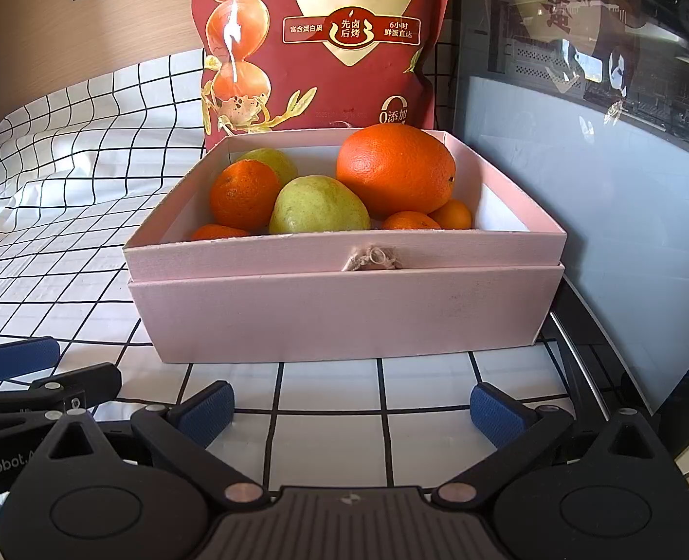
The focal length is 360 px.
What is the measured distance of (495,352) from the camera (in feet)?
0.567

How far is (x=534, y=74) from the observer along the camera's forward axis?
0.882ft

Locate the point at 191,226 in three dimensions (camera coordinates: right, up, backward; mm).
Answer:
(-91, 33, -203)

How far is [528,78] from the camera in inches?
10.97

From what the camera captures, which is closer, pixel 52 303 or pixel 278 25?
pixel 52 303

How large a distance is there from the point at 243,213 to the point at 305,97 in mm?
145

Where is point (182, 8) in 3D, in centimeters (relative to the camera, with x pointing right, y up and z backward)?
(-20.0, 34.0, -32.2)

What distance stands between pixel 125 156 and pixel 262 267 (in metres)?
0.360

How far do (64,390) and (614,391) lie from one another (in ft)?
0.663

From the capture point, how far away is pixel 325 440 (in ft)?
0.445

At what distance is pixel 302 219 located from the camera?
0.626 ft

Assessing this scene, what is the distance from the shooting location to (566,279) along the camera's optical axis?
14.9 centimetres

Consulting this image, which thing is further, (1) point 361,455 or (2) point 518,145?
(2) point 518,145

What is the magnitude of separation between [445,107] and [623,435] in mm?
338

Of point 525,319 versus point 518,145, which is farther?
point 518,145

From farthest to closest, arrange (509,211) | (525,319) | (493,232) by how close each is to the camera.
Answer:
(509,211), (525,319), (493,232)

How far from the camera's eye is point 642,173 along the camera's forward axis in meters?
0.098

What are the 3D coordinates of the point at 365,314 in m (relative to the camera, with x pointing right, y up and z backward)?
(0.009, -0.014, -0.154)

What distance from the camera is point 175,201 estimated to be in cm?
18.3

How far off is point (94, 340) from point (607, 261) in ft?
0.894

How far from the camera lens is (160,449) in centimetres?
6.2

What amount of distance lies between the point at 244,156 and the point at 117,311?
15.0 cm

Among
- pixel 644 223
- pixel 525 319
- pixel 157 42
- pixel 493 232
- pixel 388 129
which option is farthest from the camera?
pixel 157 42
